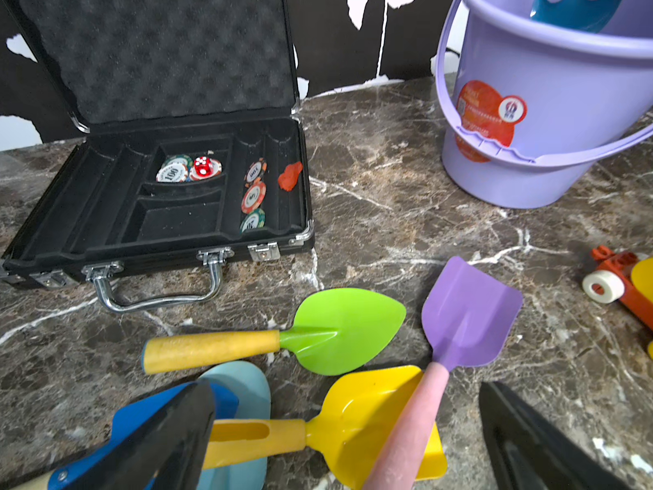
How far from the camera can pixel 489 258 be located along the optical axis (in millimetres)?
288

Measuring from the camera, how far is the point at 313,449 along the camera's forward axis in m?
0.211

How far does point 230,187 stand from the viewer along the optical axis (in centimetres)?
34.4

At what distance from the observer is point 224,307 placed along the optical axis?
27.7 centimetres

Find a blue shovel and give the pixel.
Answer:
(128, 428)

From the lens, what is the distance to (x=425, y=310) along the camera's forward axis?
0.820ft

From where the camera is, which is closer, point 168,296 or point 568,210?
point 168,296

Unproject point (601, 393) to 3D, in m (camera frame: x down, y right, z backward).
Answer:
(0.112, 0.223, -0.211)

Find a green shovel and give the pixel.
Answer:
(341, 331)

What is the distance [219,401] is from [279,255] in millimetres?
127

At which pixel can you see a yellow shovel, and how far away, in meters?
[366, 416], 0.218 meters

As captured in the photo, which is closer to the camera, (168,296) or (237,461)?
(237,461)

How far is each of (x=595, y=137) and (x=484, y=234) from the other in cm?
12.4

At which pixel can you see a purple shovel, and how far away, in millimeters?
(468, 313), 250 millimeters

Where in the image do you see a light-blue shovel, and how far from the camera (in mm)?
(251, 382), 226 mm

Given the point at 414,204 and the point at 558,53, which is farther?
the point at 414,204

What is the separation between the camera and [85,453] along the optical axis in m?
0.219

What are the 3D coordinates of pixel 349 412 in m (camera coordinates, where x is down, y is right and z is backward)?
(0.122, 0.019, -0.218)

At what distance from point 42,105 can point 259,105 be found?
336 mm

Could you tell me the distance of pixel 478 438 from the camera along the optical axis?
0.204 m

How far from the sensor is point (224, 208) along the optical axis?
31.7 cm

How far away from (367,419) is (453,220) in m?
0.221
